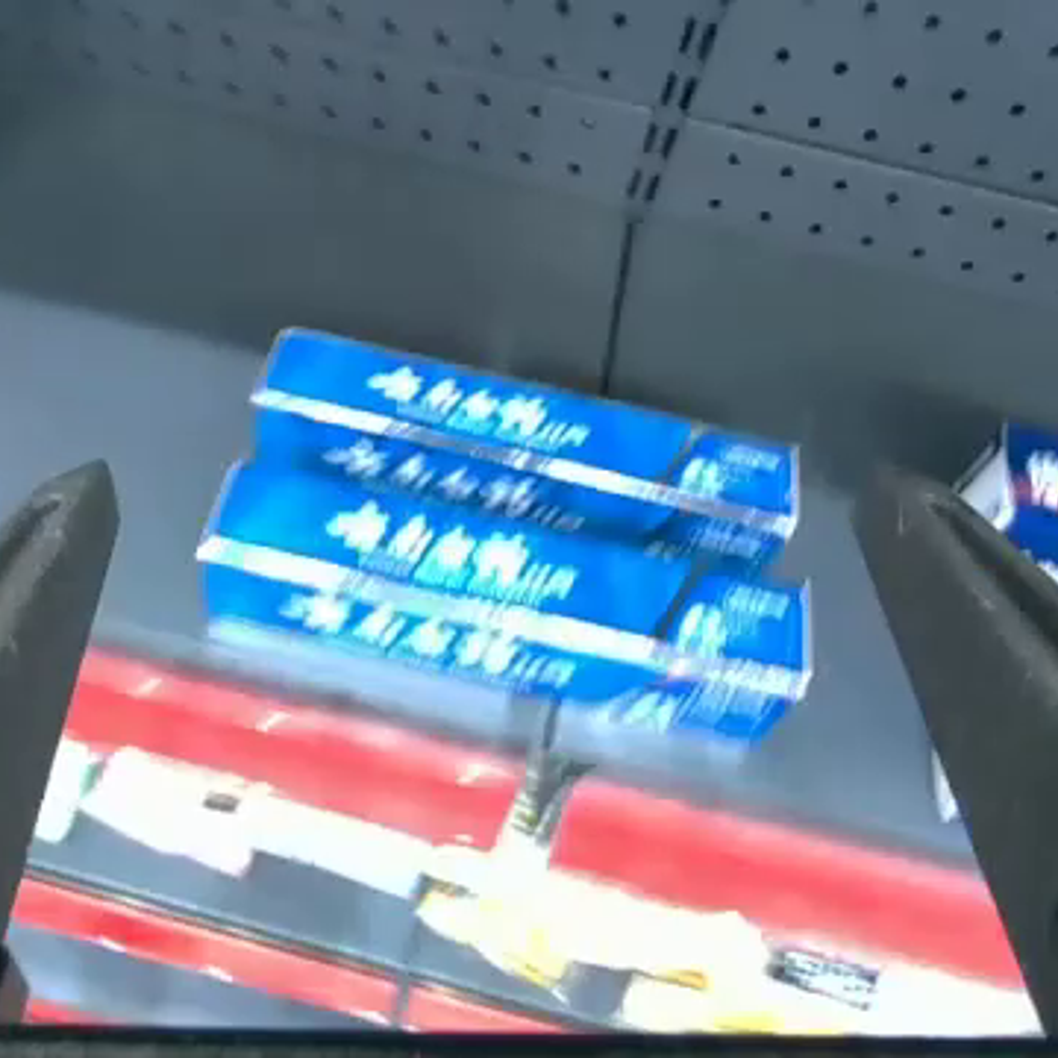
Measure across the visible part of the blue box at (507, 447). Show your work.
Actual span ≈ 17.7 cm
Endpoints: (258, 388), (796, 515)
Span in the image = √((796 − 258)² + (515 − 388)²) = 553 px
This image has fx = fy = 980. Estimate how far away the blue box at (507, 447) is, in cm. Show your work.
Distance = focal length × actual span ÷ span in the image = 980 × 17.7 ÷ 553 = 31.4 cm
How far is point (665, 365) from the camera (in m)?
0.406
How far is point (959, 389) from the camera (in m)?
0.418
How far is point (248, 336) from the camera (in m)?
0.393
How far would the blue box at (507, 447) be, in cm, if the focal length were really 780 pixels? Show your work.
Distance = focal length × actual span ÷ span in the image = 780 × 17.7 ÷ 553 = 25.0 cm
